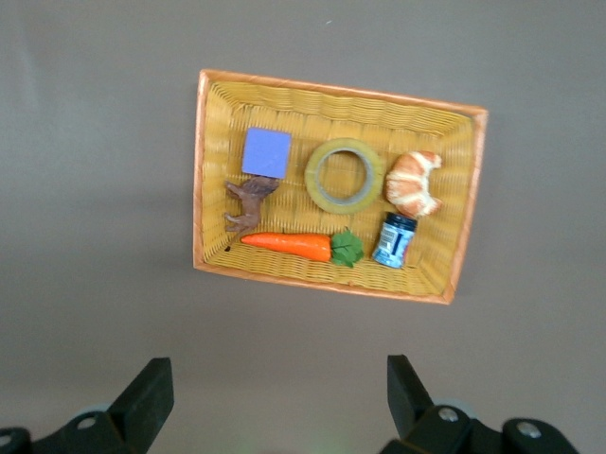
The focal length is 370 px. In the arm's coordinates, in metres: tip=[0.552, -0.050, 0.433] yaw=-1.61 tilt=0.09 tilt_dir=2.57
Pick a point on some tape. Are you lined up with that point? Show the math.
Tape: pixel (354, 203)
Spot straight below the gripper: (308, 213)
Error right in the image ~ 0.069 m
Error up in the image ~ 0.020 m
Image right, in the arm's axes = (cos(yaw), sin(yaw)) = (cos(-1.61), sin(-1.61)) = (-0.039, -0.999)
Image up, in the arm's axes = (-sin(yaw), cos(yaw)) = (0.999, -0.039)
Move = error right * image right + error up * image up = 0.069 * (-0.039, -0.999) + 0.020 * (0.999, -0.039) = (0.017, -0.070) m
New position = tip + move = (0.552, -0.050) + (0.017, -0.070) = (0.569, -0.120) m
Length of the move = sqrt(0.017**2 + (-0.070)**2) = 0.072 m
Lined up (within 0.02 m)? 0.072 >= 0.02, so no
